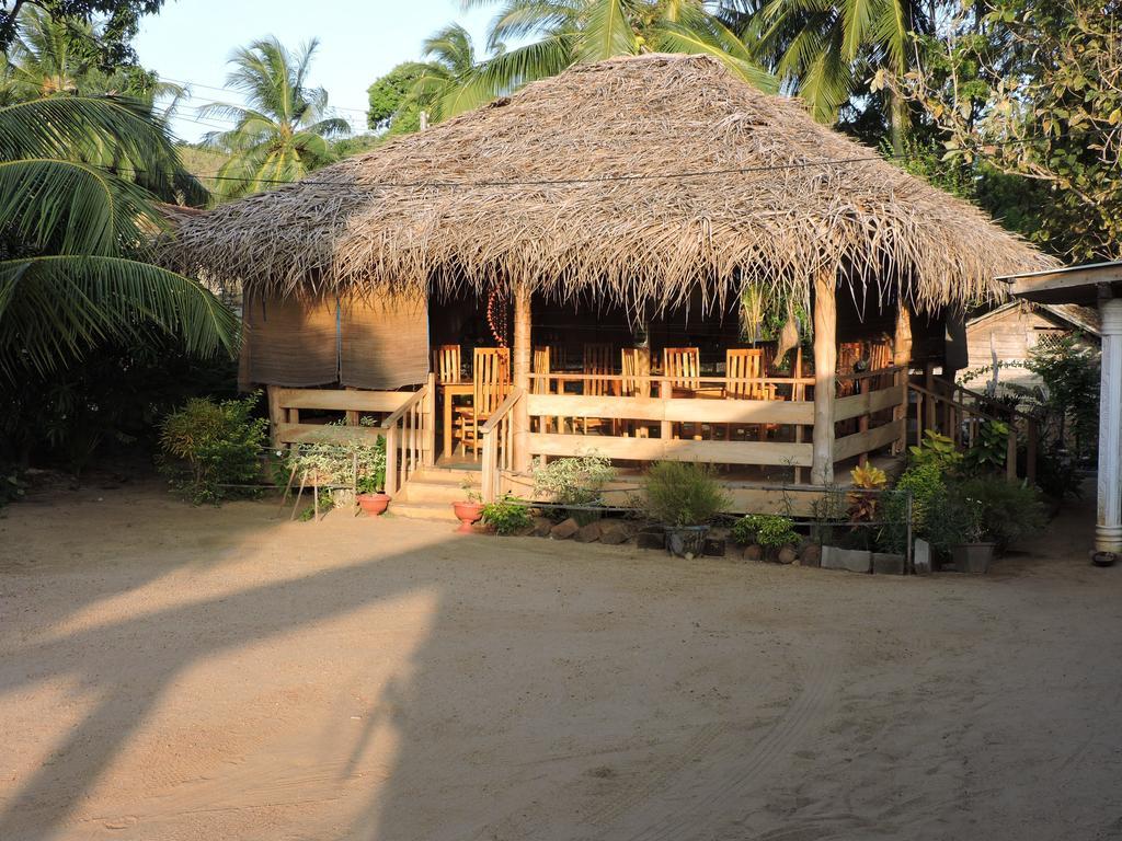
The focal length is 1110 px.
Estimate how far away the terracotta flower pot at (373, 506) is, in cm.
1061.7
